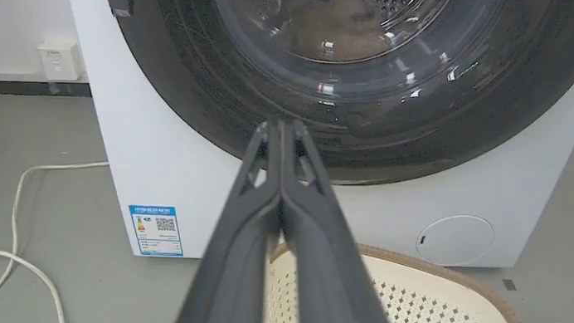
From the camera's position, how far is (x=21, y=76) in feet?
3.633

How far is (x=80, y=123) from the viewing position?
1.030 m

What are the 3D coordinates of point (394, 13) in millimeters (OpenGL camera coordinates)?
(124, 169, -450)

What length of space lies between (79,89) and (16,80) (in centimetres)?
18.2

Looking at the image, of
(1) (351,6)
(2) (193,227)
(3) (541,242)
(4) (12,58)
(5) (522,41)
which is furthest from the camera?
(4) (12,58)

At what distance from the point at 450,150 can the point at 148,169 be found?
387mm

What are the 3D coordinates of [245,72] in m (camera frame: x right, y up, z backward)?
(-0.047, 0.101, -0.456)

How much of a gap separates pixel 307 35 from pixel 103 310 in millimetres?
505

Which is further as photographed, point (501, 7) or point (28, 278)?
point (28, 278)

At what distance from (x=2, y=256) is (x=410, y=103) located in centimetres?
71.3

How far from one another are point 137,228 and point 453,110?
1.571 ft

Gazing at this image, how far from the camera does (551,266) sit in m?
0.708

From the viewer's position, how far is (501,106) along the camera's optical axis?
426mm

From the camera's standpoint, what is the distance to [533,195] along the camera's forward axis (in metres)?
0.568

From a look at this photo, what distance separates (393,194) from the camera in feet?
1.882

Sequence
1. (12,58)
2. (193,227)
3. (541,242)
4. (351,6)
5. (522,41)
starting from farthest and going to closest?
(12,58), (541,242), (193,227), (351,6), (522,41)

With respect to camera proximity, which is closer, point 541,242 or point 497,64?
point 497,64

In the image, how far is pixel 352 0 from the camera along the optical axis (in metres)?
0.445

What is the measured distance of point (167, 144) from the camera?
53.0 centimetres

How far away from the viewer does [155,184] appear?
57.4 cm

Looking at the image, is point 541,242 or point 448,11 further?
point 541,242

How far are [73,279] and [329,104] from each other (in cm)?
51.0

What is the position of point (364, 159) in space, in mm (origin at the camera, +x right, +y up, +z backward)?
(91, 2, -480)
